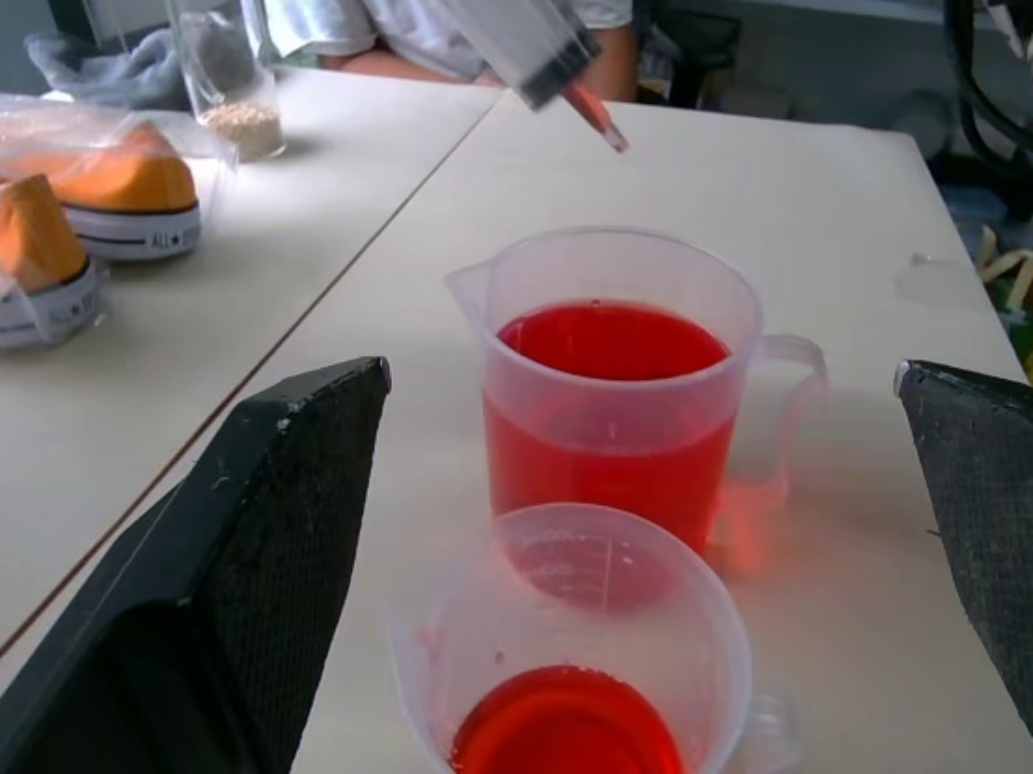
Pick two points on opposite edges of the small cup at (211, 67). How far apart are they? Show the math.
Actual span ≈ 5.6 cm
Endpoints: (184, 72), (263, 59)
Apparent span = √((263 - 184)² + (72 - 59)²) = 80 px
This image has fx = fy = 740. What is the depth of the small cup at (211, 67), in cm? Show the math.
Distance = focal length · actual span / apparent span = 740 · 5.6 / 80 = 51.8 cm
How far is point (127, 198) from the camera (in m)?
0.389
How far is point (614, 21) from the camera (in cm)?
105.1
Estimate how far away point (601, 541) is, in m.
0.189
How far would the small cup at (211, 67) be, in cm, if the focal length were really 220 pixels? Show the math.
Distance = focal length · actual span / apparent span = 220 · 5.6 / 80 = 15.4 cm
